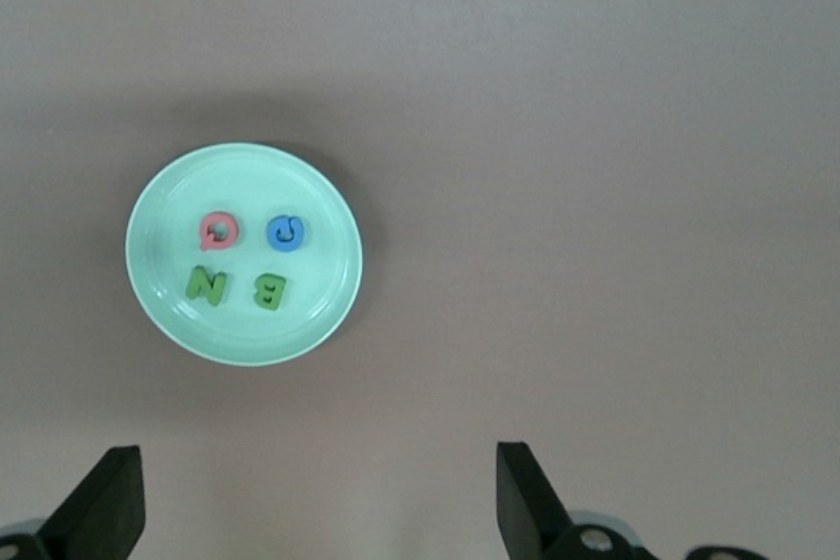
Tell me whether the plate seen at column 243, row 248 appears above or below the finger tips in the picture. above
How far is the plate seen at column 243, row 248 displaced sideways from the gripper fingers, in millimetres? left: 86
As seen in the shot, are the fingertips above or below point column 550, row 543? above
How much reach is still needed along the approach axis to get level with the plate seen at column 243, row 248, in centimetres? 36.2
